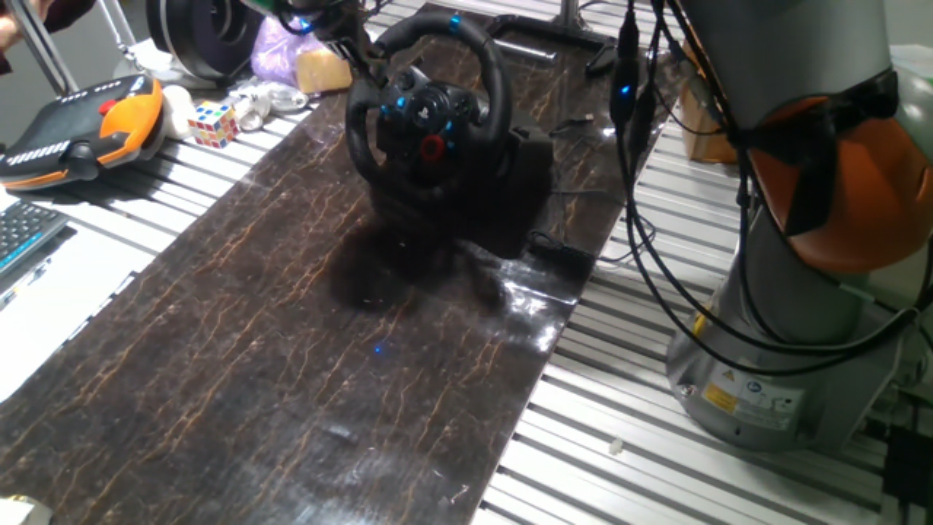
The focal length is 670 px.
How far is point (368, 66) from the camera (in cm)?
87.9
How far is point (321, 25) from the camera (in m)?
0.78
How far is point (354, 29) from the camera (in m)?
0.81
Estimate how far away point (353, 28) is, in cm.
80.4
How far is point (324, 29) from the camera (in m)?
0.79
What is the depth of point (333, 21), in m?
0.78
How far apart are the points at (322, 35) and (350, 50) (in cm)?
5.1
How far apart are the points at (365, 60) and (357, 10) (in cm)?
7.9
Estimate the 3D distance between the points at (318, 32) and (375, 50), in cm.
7.1
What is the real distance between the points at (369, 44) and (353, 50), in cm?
3.0
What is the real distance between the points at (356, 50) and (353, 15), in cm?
5.1
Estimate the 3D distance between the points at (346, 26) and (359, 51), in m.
0.04
